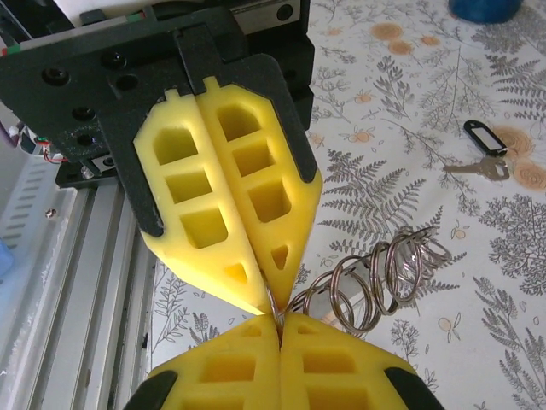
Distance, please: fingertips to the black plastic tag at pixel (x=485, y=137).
300 millimetres.
